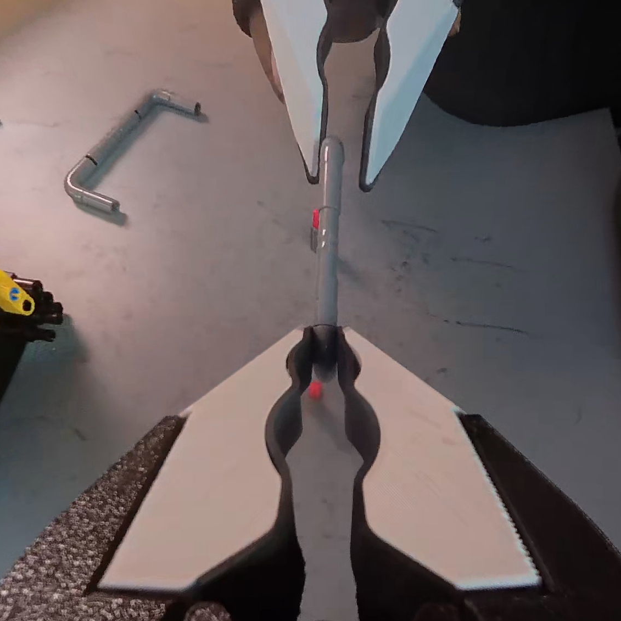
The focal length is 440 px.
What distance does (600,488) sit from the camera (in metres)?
0.167

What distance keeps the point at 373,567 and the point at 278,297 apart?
157 mm

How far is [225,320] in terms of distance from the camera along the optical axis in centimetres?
20.7

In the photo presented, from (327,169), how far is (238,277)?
0.246 feet

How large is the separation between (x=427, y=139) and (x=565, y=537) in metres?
0.247

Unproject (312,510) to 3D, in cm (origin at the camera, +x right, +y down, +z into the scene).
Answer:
(0.2, 7.9, 16.3)

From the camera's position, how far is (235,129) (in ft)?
0.888

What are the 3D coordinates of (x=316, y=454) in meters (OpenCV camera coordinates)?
(0.003, 0.060, 0.175)

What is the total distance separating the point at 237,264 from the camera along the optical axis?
22.3 centimetres

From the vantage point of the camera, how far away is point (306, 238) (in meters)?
0.232

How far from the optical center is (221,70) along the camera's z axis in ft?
0.972

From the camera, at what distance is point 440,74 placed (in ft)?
0.917

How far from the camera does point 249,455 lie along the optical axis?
8.3cm

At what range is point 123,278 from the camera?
0.218 metres

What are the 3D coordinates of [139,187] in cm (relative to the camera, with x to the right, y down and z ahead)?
(-8.7, -6.0, 24.7)
